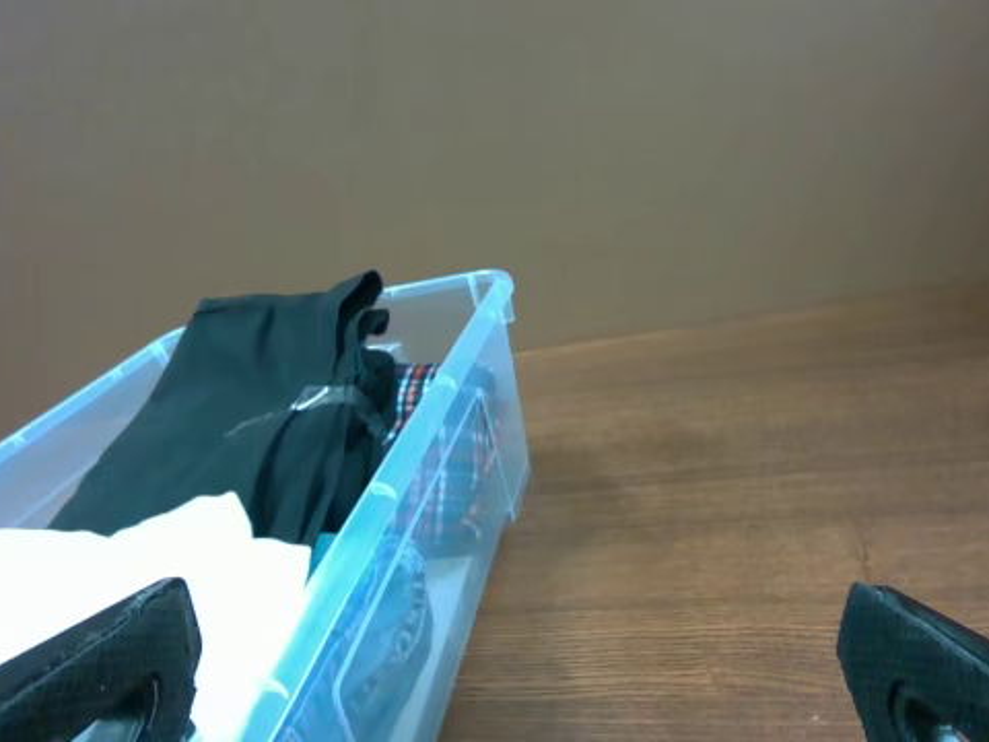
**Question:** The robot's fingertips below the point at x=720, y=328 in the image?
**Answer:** Yes.

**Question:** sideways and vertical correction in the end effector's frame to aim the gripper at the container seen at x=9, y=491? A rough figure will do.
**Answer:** Left: 0.29 m, then down: 0.14 m.

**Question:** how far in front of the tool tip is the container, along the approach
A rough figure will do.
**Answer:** 0.23 m.

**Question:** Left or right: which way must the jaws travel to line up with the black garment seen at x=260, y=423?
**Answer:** Left.

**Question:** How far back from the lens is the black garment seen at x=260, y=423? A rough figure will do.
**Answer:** 0.32 m.

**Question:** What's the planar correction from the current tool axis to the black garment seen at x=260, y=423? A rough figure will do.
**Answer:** Left: 0.13 m, then down: 0.09 m.

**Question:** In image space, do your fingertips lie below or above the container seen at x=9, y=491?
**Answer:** Below.

